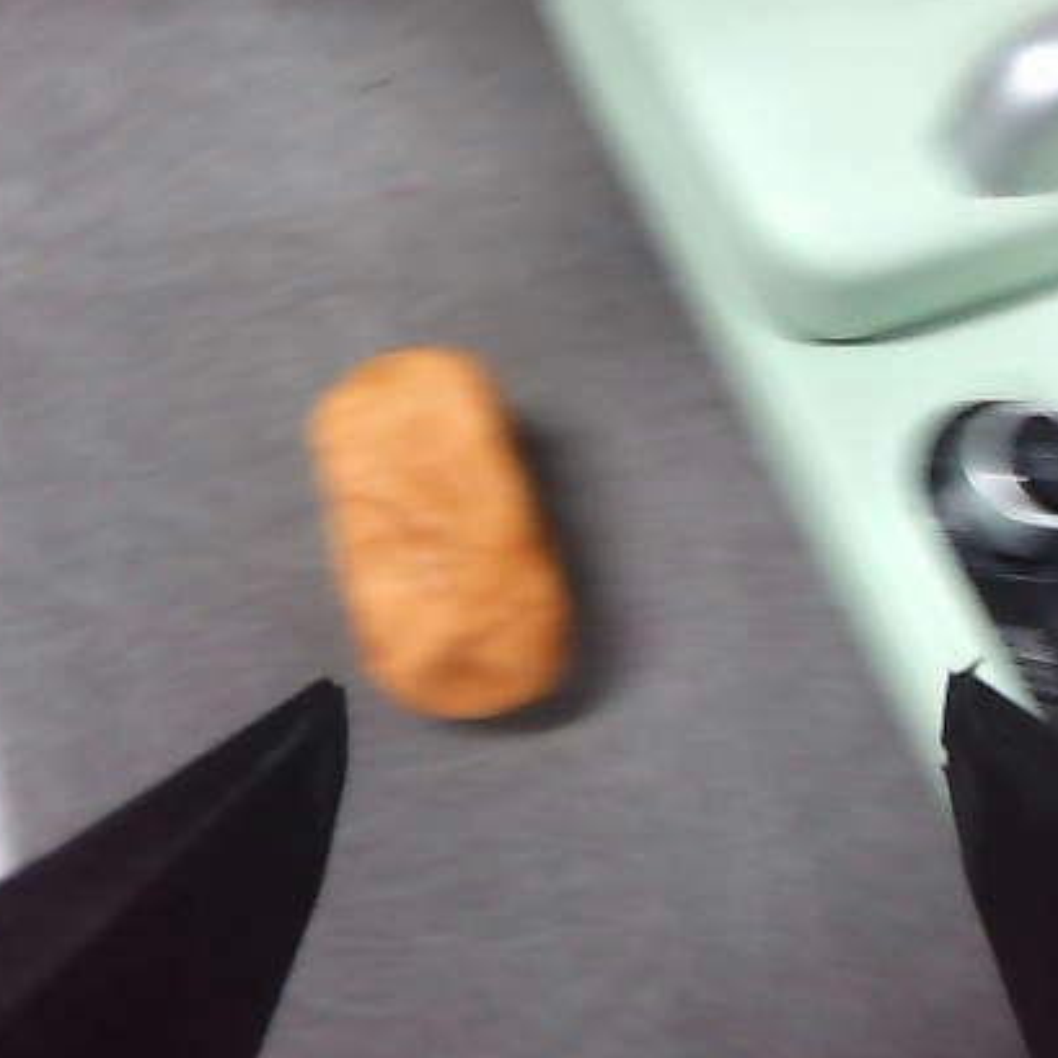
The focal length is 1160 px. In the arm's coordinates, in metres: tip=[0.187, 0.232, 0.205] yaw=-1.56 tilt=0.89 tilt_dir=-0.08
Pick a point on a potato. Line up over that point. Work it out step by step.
Potato: pixel (441, 534)
Where the gripper would land: (556, 925)
Error right in the image ≈ -0.033 m
Error up in the image ≈ 0.078 m
Image right, in the arm's axes = (cos(yaw), sin(yaw)) = (cos(-1.56), sin(-1.56)) = (0.011, -1.000)
Image up, in the arm's axes = (-sin(yaw), cos(yaw)) = (1.000, 0.011)
Move = error right * image right + error up * image up = -0.033 * (0.011, -1.000) + 0.078 * (1.000, 0.011) = (0.078, 0.034) m
Goal = tip + move = (0.187, 0.232) + (0.078, 0.034) = (0.265, 0.266) m
Distance to move = sqrt(0.078^2 + 0.034^2) = 0.085 m
Lined up to begin with (within 0.02 m)? 0.085 >= 0.02, so no
